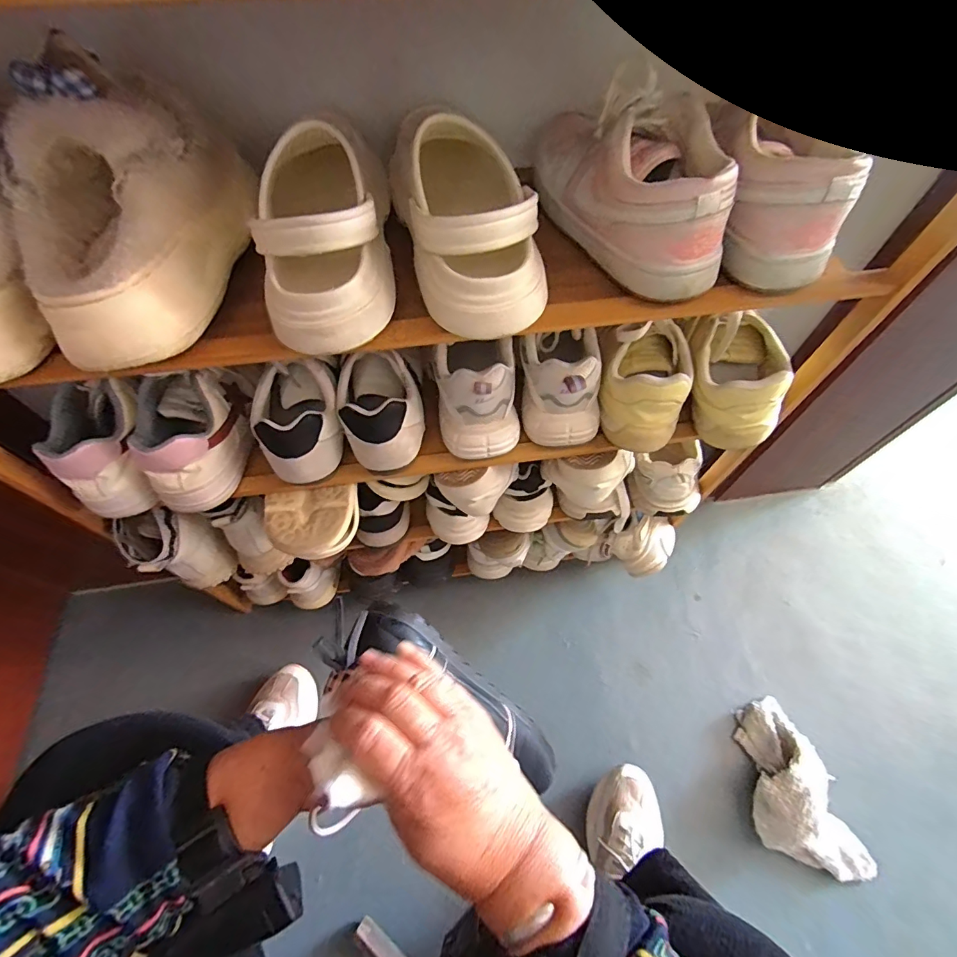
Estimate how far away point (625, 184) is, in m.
0.314
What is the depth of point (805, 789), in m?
0.617
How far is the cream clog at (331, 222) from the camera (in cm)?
31.4
